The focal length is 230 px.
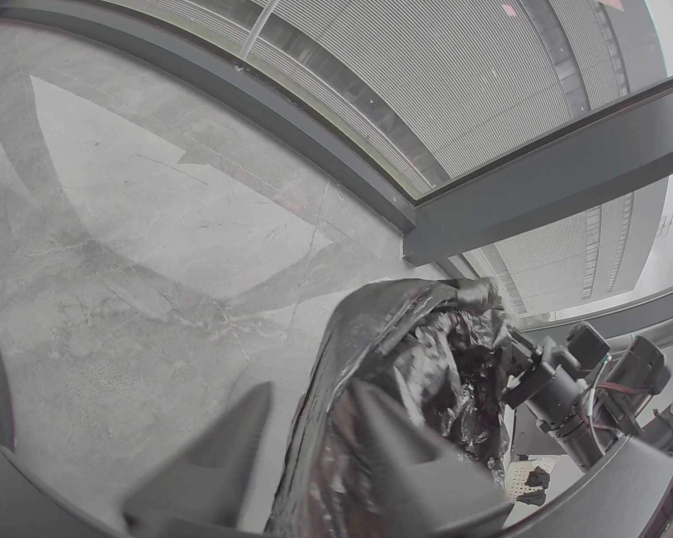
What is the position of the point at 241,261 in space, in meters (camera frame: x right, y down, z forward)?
(-0.132, -0.011, 0.298)

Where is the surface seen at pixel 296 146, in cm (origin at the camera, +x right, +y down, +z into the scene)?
(-7.2, -23.8, 40.2)

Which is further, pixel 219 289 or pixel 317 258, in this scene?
pixel 317 258

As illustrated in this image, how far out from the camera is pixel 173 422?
192 millimetres

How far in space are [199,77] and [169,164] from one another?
0.612 ft

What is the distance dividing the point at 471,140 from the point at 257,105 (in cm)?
44.0

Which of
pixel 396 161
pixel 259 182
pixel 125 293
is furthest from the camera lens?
pixel 396 161

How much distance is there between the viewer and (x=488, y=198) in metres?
0.442

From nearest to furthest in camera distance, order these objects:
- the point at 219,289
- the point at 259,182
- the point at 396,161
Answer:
the point at 219,289 < the point at 259,182 < the point at 396,161

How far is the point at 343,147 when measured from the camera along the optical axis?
0.447 metres

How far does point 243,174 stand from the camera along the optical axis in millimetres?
326

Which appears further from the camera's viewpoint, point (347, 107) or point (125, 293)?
point (347, 107)

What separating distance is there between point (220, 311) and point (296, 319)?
0.117 m

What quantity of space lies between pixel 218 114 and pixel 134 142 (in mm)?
152

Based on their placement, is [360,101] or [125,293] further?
[360,101]

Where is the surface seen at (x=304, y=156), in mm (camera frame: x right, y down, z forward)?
(-60, -224, 423)

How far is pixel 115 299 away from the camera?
0.596 feet

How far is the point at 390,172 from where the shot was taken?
52.5 centimetres

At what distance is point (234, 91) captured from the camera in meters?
0.303

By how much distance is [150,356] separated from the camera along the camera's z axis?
0.196 metres

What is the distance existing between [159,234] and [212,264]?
7.9 centimetres

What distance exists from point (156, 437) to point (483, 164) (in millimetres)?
759

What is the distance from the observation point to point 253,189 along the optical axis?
33.4cm
